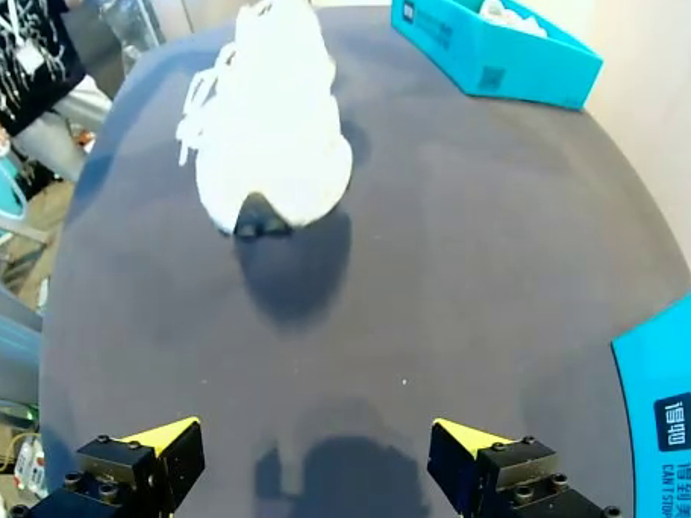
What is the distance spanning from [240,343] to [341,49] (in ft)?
1.848

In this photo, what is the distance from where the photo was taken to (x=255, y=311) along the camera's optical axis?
0.268 m

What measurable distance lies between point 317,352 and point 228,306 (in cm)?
9.1

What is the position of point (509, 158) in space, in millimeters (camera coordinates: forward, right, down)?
(373, 219, -141)

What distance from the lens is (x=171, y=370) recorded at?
0.239 m

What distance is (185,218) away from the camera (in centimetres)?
32.1

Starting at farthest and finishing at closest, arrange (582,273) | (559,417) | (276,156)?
(582,273), (559,417), (276,156)

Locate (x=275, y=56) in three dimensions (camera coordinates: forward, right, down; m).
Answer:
(0.161, -0.038, -0.124)

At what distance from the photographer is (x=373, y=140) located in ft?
1.238

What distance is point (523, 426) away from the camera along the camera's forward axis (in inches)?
8.52

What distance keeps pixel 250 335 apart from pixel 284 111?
0.599 feet

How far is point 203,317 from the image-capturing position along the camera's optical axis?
26.5cm

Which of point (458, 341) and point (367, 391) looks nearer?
point (367, 391)

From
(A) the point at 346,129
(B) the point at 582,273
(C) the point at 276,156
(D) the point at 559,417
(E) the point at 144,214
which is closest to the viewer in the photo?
(C) the point at 276,156

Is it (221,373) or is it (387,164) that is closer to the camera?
(221,373)

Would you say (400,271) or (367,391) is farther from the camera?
(400,271)

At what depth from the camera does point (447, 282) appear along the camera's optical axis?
0.283 m

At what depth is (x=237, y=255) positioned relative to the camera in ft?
0.972

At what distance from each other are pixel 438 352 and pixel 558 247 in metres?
0.198

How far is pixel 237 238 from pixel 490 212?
0.268 meters

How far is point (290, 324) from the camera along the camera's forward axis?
0.860 feet

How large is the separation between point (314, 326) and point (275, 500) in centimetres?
14.9

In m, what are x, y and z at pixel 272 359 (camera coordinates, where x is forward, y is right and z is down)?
(0.247, -0.060, 0.082)
